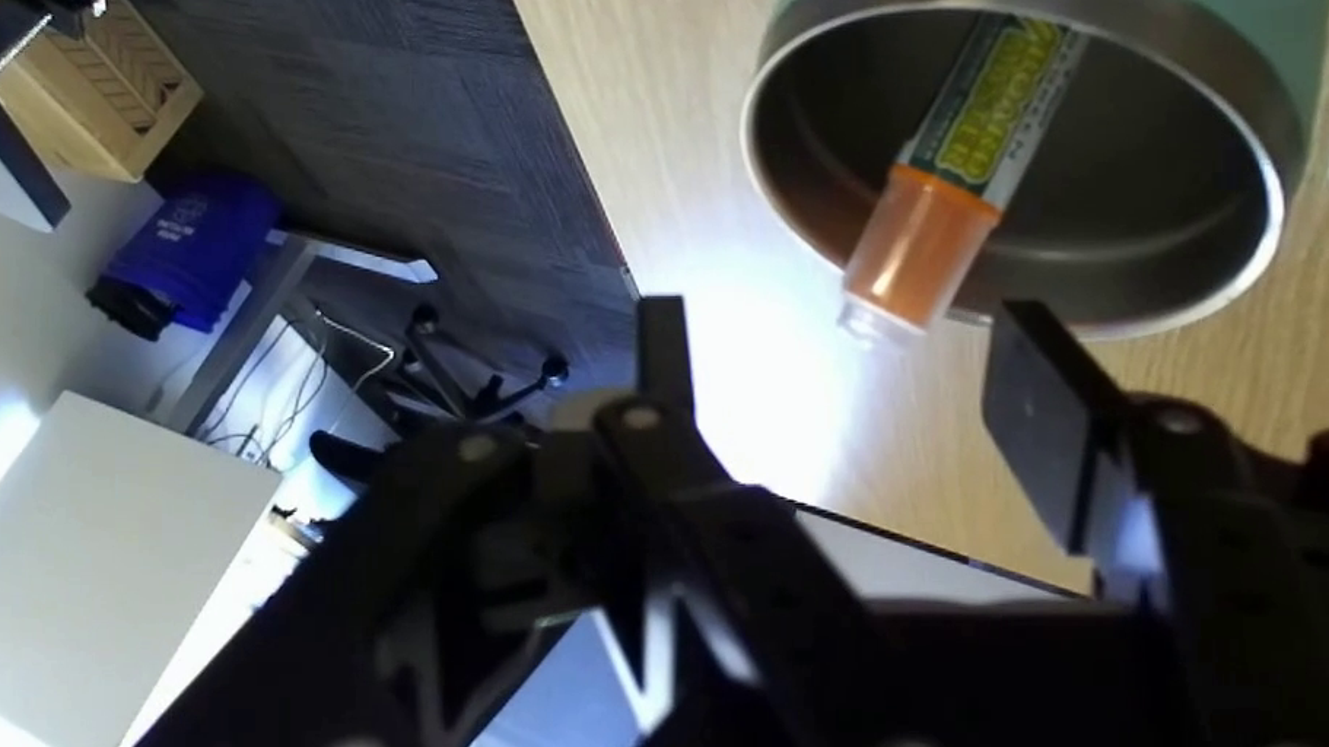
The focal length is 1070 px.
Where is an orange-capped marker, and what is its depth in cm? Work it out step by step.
Position in the image: (960, 167)
Edge pixels: (902, 150), (1005, 204)
Size in pixels = sqrt((1005 - 902)**2 + (204 - 150)**2) = 116 px
True size ~ 2.1 cm
Depth = focal length * true size / size in pixels = 1070 * 2.1 / 116 = 19.4 cm
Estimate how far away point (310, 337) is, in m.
3.10
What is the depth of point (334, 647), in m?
0.09
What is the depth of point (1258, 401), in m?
0.39
